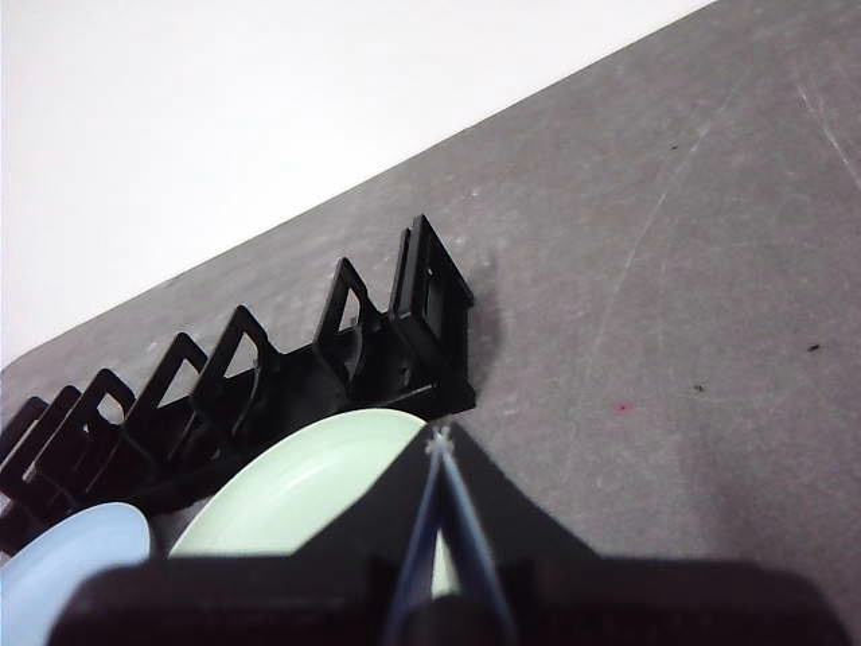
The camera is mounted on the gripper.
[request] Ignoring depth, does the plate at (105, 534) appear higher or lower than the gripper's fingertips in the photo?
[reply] Lower.
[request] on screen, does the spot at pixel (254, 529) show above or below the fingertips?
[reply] Below.
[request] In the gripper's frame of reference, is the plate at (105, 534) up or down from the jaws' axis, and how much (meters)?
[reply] 0.219 m down.
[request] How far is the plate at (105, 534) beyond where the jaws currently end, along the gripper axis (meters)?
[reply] Approximately 0.226 m.
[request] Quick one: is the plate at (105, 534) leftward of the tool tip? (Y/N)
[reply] Y
